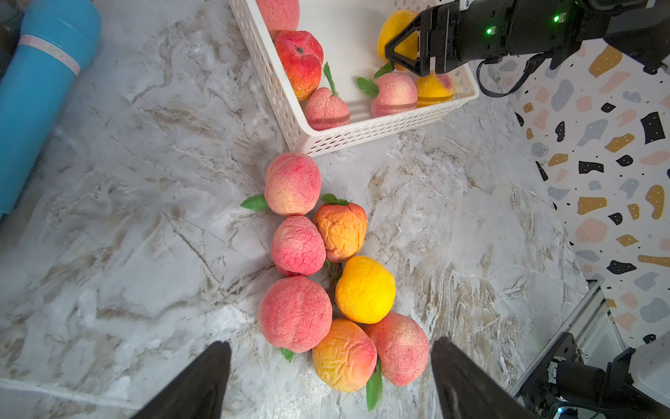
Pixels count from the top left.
is the speckled pink peach located at <298, 249> over 1 inch wide yes
What's the distance from my viewpoint to the blue cylinder located at <61, 23>? [inches] 8.2 inches
Now determine: the white basket located at <345, 23> or the thin green leaf located at <254, 203>, which is farther from the camera? the white basket
